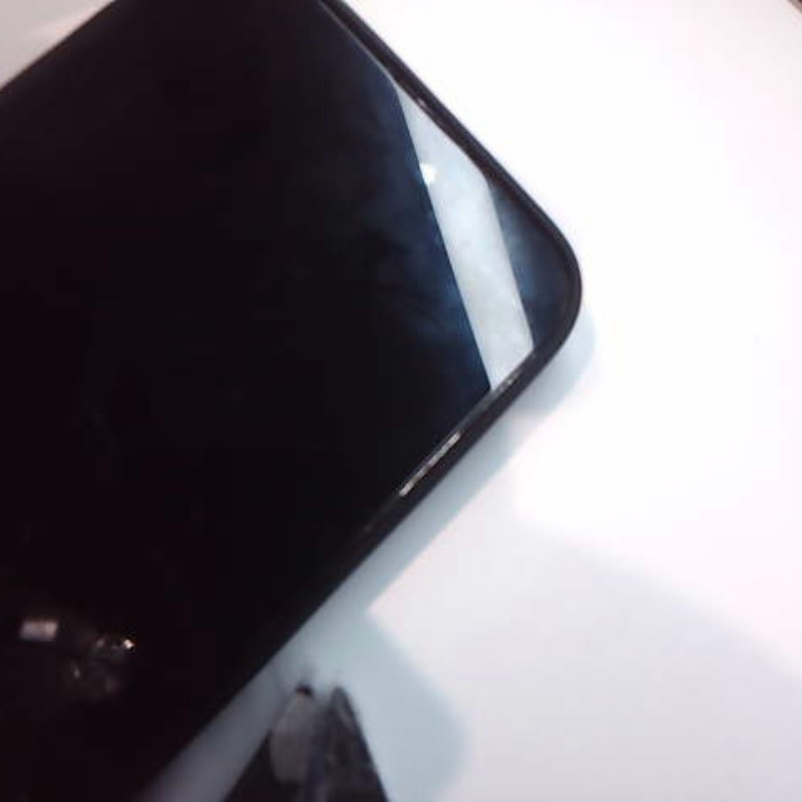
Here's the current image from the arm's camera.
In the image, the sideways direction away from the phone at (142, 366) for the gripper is right.
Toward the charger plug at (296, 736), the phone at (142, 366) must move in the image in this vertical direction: down.
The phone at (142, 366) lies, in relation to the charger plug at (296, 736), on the left side of it in the image.
